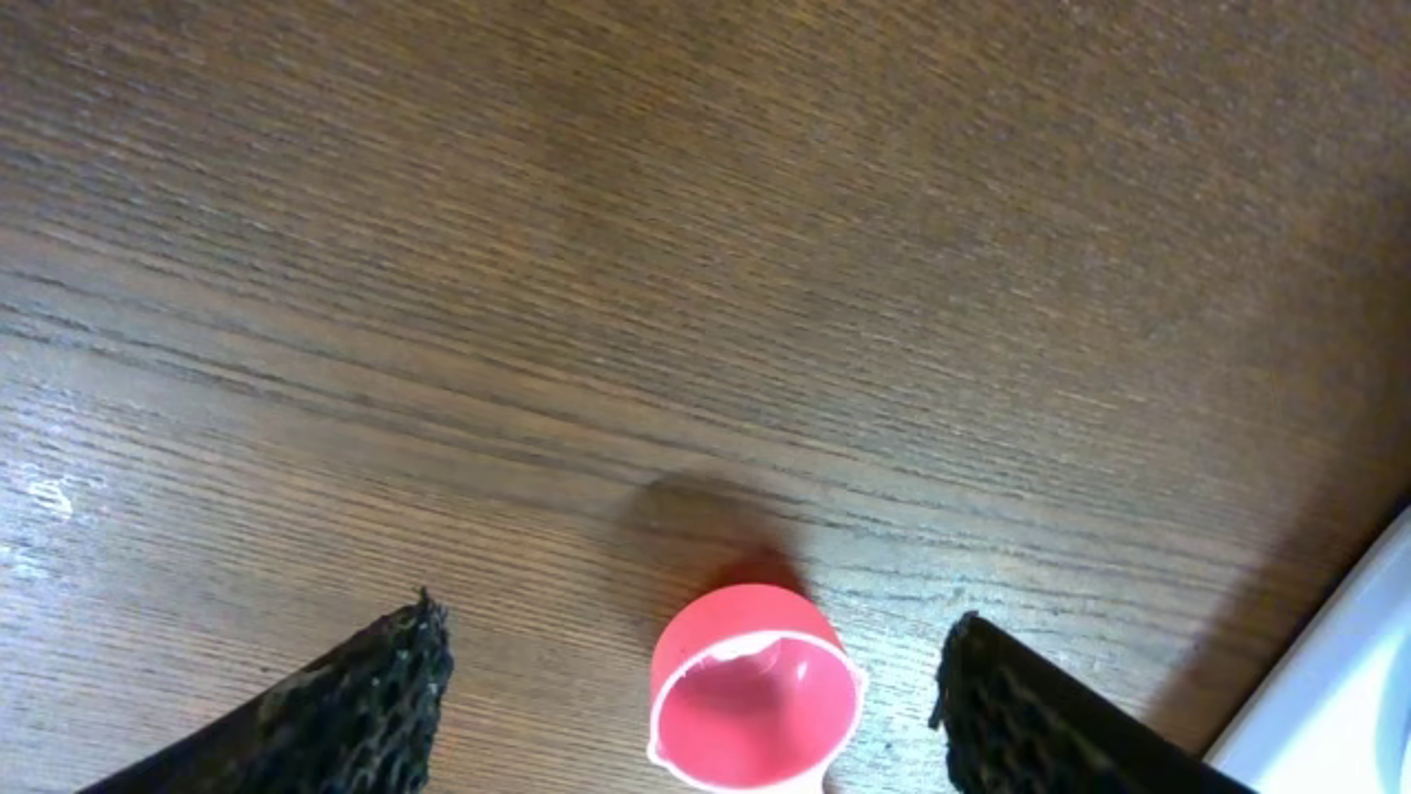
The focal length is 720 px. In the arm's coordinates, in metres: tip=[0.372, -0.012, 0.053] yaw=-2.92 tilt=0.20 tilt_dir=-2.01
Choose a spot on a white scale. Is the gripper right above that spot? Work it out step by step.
White scale: at (1315, 739)
Where the gripper would land: (667, 466)
Gap right in the image ≈ 0.158 m
Gap up in the image ≈ -0.071 m
Image right, in the arm's axes = (cos(yaw), sin(yaw)) = (cos(-2.92), sin(-2.92)) = (-0.976, -0.220)
Image up, in the arm's axes = (-sin(yaw), cos(yaw)) = (0.220, -0.976)
Move = gap right · image right + gap up · image up = 0.158 · (-0.976, -0.220) + (-0.071) · (0.220, -0.976) = (-0.170, 0.035) m
Goal = tip + move = (0.372, -0.012) + (-0.170, 0.035) = (0.202, 0.023) m
Distance to move = √((-0.170)² + 0.035²) = 0.174 m
Lined up (within 0.02 m)? 0.174 ≥ 0.02, so no
